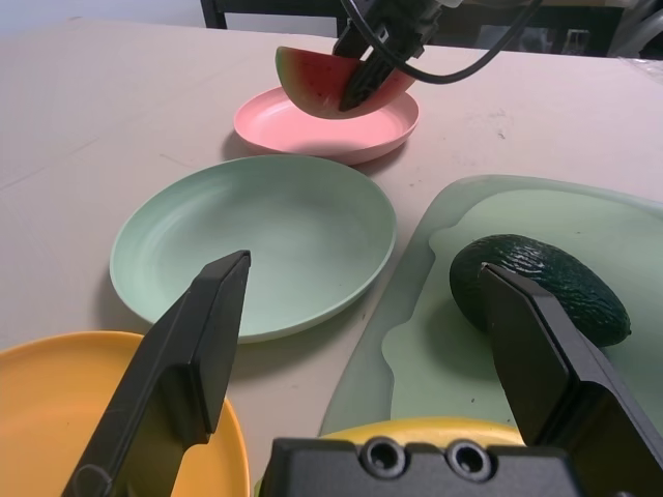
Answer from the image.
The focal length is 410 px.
Prompt: How far does the spot at <60, 162> sit from the spot at <31, 434>? (Unit: cm)
Response: approximately 32.4cm

Prompt: How far does the spot at <172, 315> sit from the spot at <537, 340>? (Unit: cm)
Response: approximately 8.1cm

Prompt: How far does the spot at <482, 362> sit from the spot at <435, 428>? (Unit: cm)
Response: approximately 7.3cm

Prompt: How much depth separates the spot at <172, 315> from the spot at <482, 362>? (Unit: cm)
Response: approximately 12.7cm

